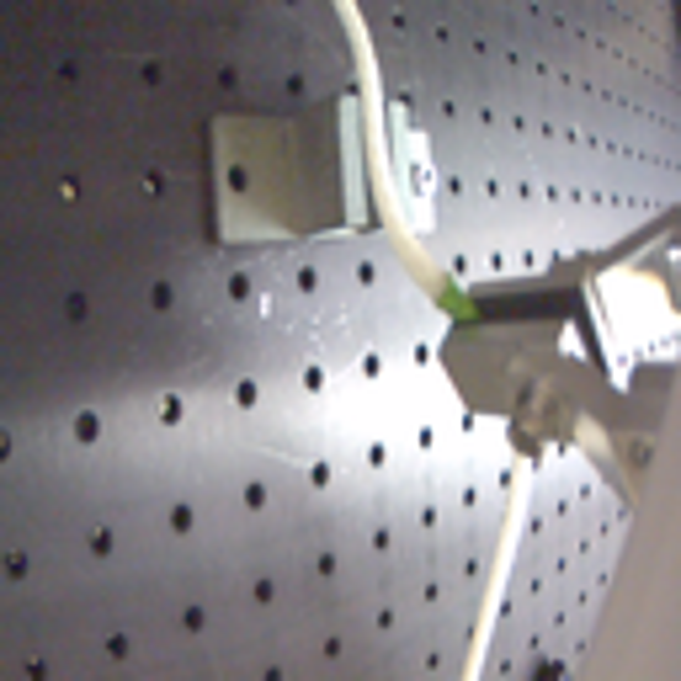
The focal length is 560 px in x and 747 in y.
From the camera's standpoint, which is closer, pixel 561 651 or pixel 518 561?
pixel 518 561

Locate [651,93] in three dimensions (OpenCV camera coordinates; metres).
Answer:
(0.226, -0.140, 0.356)

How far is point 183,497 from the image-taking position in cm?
16.1

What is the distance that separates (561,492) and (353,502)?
141mm

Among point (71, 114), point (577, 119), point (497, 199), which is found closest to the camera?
point (71, 114)

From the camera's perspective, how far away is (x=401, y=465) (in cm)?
21.2

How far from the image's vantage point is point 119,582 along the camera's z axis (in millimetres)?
149

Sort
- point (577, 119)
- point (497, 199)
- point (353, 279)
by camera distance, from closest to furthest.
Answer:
point (353, 279)
point (497, 199)
point (577, 119)

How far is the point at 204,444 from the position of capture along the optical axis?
0.542 feet

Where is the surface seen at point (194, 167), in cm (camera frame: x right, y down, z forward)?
(-4.6, -4.0, 16.2)

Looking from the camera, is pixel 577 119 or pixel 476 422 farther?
pixel 577 119

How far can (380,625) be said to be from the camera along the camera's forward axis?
0.691 ft

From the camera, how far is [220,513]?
0.168 metres

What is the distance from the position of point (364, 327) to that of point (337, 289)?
1.5 cm

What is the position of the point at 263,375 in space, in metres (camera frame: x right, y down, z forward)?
(-0.026, 0.007, 0.177)

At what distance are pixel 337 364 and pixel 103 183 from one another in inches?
3.56

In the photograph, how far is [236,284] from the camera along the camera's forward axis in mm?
182

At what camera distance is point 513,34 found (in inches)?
9.97

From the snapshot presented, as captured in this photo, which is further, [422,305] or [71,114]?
[422,305]

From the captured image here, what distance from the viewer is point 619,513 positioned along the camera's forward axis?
0.330 meters

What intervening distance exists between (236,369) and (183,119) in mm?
60

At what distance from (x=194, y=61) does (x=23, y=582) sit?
0.126 meters

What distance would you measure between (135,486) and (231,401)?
3.6 cm
